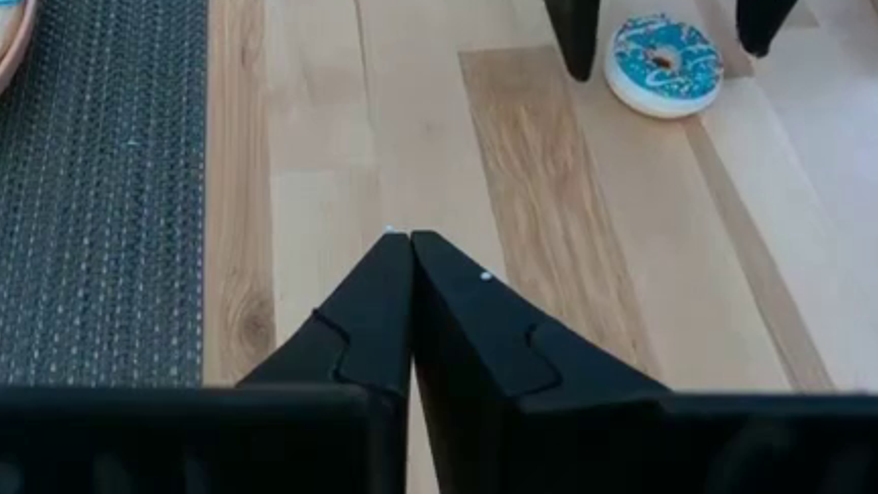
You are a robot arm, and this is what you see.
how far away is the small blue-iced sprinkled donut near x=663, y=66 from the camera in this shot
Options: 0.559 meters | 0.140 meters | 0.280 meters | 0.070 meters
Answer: 0.280 meters
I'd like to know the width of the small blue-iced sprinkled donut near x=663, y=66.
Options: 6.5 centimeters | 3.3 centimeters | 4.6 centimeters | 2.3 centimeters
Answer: 4.6 centimeters
